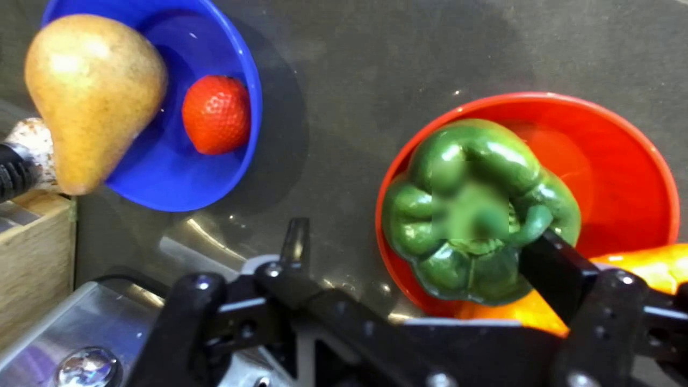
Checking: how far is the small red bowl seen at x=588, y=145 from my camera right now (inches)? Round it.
8
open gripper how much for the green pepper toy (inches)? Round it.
3
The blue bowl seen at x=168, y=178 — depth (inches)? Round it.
10
